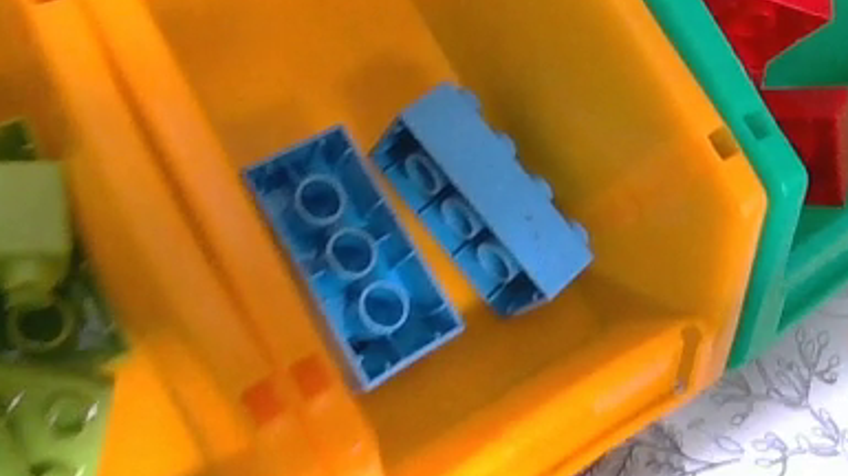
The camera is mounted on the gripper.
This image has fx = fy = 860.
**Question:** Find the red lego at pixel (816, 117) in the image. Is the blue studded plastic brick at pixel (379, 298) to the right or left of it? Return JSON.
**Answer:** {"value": "left"}

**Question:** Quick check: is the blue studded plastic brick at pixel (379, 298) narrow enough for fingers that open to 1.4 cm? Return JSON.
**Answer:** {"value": false}

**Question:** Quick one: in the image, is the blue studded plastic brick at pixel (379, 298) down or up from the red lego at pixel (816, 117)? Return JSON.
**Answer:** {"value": "down"}

